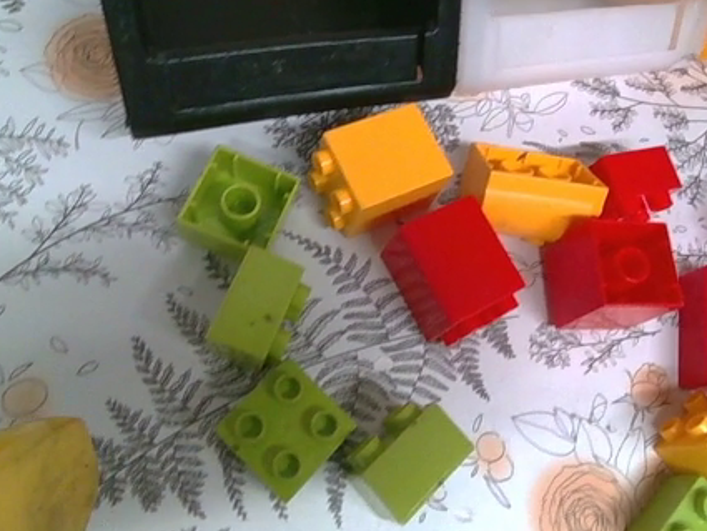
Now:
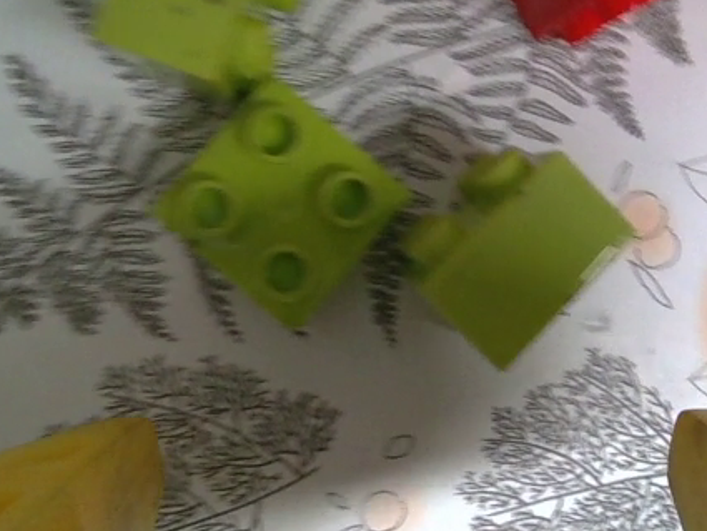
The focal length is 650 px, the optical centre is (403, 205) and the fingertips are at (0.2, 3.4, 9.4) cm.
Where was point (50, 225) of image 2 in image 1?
[140, 438]
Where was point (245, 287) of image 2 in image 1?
[261, 476]
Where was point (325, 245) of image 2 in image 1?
[310, 451]
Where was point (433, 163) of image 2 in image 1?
[368, 410]
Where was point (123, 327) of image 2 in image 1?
[173, 507]
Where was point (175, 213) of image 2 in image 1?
[229, 429]
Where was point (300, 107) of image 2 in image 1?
[301, 374]
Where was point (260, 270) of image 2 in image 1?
[274, 464]
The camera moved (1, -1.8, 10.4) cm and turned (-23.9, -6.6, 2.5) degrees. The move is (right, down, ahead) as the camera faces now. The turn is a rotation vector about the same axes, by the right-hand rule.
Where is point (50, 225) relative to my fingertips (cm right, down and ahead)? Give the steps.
Match in image 1: (140, 438)
Lens distortion: small
Without the rotation = (140, 438) rotated by (23.9, 6.6, -2.5) degrees = (240, 163)
Disparity in x = 240 − 50 = 190 px
Pixels from centre = 240 − 403 = -163 px
Depth = (focal length × move right − pixels from centre × move ahead) / disparity = (650 × 1 − (-163) × 10.4) / 190 = (650 − (-1695.2)) / 190 = 2345.2 / 190 = 12.3 cm
Right of the camera = (x − centre x) × depth / focal length = (50 − 403) × 12.3 / 650 = -6.7 cm
Down from the camera = (y − centre y) × depth / focal length = (225 − 205) × 12.3 / 650 = 0.4 cm
Offset = (right, down, depth) − fingertips = (-6.7, 0.4, 12.3) − (0.2, 3.4, 9.4) = (-6.9, -3.0, 2.9) cm
Would the fingertips close on that exact spot? no
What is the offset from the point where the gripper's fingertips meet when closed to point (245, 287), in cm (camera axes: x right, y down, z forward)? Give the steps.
Match in image 1: (261, 476)
Lens distortion: small
Without the rotation = (261, 476) rotated by (23.9, 6.6, -2.5) degrees = (352, 192)
Disparity in x = 352 − 245 = 107 px
Pixels from centre = 352 − 403 = -51 px
Depth = (focal length × move right − pixels from centre × move ahead) / disparity = (650 × 1 − (-51) × 10.4) / 107 = (650 − (-530.4)) / 107 = 1180.4 / 107 = 11.0 cm
Right of the camera = (x − centre x) × depth / focal length = (245 − 403) × 11.0 / 650 = -2.7 cm
Down from the camera = (y − centre y) × depth / focal length = (287 − 205) × 11.0 / 650 = 1.4 cm
Offset = (right, down, depth) − fingertips = (-2.7, 1.4, 11.0) − (0.2, 3.4, 9.4) = (-2.9, -2.0, 1.6) cm
Would the fingertips close on that exact spot? no
